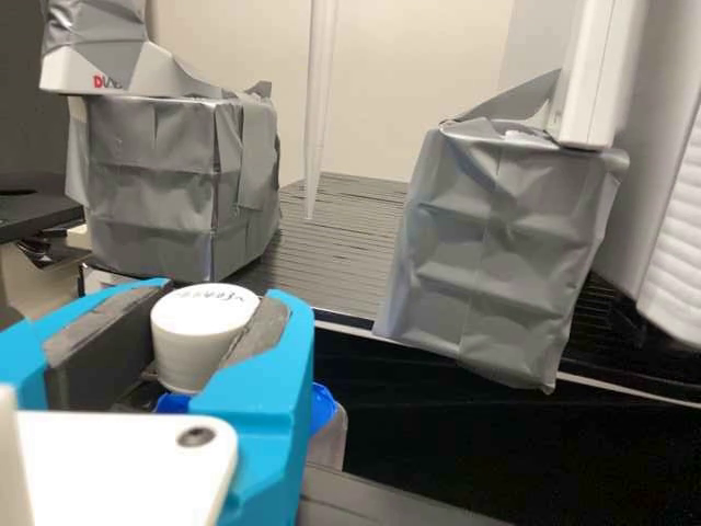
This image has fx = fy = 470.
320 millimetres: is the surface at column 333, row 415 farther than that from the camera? No
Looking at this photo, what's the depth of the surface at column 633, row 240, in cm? Measured from the camera, the surface at column 633, row 240 is 23.5 centimetres away.
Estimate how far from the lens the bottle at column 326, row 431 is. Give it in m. The estimated depth of the bottle at column 326, row 431 from the camera is 0.226 metres.
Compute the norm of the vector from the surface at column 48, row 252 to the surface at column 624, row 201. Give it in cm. The distance from the surface at column 48, row 252 to the surface at column 624, row 201 is 38.1 centimetres.
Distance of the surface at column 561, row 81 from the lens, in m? The distance between the lens and the surface at column 561, row 81 is 0.229 metres.
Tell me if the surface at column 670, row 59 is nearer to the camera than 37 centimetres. Yes
